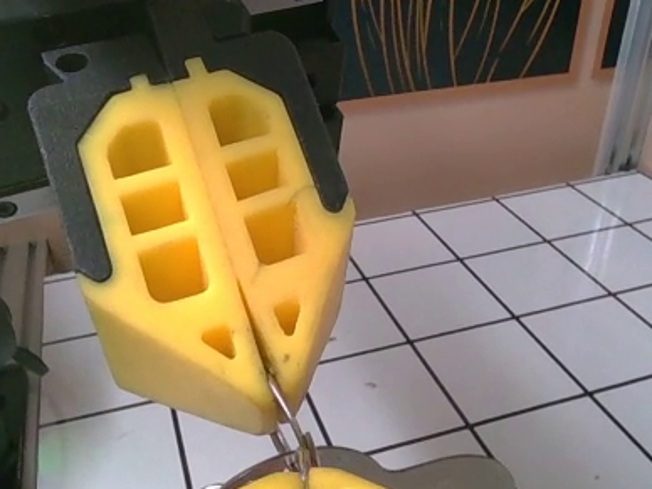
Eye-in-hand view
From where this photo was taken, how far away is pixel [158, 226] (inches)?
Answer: Around 4.8 inches
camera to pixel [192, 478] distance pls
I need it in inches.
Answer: Around 17.2 inches
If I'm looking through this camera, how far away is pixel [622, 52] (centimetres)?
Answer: Around 83.1 centimetres
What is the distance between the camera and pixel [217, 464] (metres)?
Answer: Around 0.445 metres
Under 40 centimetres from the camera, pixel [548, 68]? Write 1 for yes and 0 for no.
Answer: 0
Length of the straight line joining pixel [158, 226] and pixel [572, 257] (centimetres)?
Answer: Around 61.2 centimetres
